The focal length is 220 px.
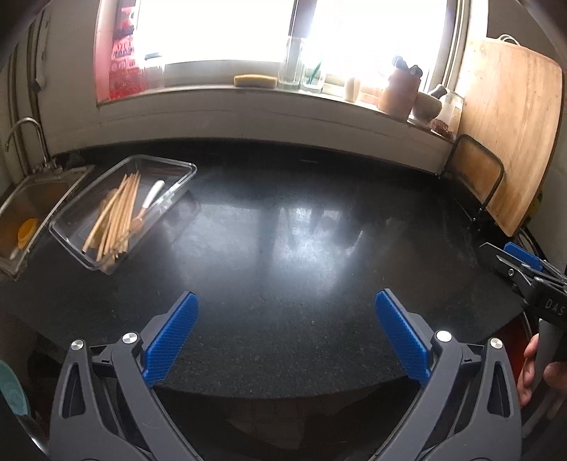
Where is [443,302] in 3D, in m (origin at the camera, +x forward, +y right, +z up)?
(0.282, 0.273, -0.124)

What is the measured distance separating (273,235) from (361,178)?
32.0 cm

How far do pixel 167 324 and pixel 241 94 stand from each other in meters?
0.512

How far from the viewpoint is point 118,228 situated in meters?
0.283

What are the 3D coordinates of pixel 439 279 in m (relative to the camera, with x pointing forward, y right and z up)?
(0.319, 0.287, -0.091)

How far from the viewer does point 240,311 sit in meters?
0.243

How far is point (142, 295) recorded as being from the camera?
0.230 metres

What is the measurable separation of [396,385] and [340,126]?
55.6cm

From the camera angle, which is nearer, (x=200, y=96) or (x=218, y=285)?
(x=218, y=285)

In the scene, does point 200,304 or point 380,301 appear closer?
point 380,301

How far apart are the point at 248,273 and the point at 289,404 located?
6.81 inches

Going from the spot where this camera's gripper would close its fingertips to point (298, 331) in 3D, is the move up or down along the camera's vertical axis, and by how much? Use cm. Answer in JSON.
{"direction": "down", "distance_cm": 8.4}

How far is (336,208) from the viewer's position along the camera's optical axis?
16.48 inches

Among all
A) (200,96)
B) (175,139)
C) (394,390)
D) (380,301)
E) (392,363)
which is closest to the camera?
(380,301)

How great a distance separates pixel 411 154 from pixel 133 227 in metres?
0.724

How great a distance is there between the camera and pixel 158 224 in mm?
321

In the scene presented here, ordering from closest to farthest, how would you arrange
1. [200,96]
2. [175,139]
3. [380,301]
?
[380,301], [200,96], [175,139]

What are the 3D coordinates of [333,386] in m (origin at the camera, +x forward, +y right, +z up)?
(0.189, 0.055, -0.171)

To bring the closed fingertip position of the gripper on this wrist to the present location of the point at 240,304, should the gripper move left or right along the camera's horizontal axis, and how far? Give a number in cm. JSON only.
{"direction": "left", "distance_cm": 5.2}

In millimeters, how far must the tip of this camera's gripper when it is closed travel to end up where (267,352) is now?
130

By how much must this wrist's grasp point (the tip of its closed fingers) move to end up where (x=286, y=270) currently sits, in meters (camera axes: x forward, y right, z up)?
(0.166, 0.005, -0.022)

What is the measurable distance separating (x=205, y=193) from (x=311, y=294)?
271mm

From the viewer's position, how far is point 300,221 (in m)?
0.374

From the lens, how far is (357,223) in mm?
394

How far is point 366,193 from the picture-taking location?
0.481 m

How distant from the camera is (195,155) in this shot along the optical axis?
0.503 meters

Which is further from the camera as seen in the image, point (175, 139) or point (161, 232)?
point (175, 139)
